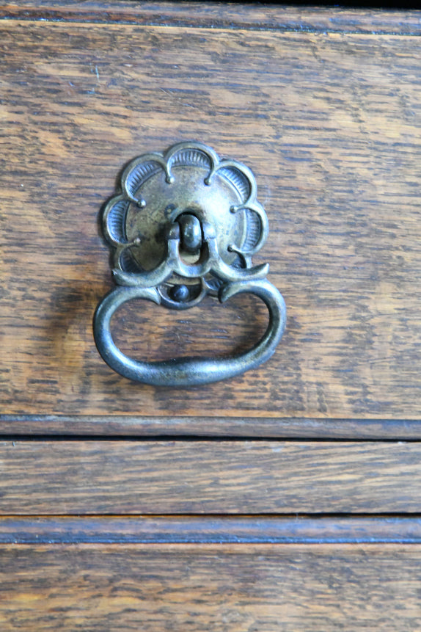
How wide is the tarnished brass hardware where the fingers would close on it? Around 0.042 m, I'd say.
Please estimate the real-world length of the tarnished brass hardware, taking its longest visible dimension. About 0.066 m.
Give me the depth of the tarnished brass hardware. It's roughly 0.226 m from the lens.
